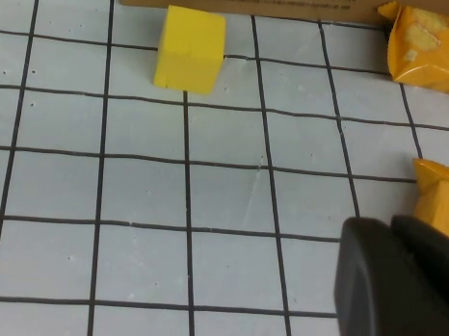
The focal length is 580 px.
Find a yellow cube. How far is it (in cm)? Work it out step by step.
Position in the image: (190, 49)
Edges: (184, 90), (198, 10)
Size in the image = sqrt((198 - 184)^2 + (90 - 10)^2) = 81 px
Real size: about 4.9 cm
Depth = focal length * real size / size in the image = 580 * 4.9 / 81 = 35.1 cm
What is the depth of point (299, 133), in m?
0.35
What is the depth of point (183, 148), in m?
0.34
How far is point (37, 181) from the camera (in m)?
0.31
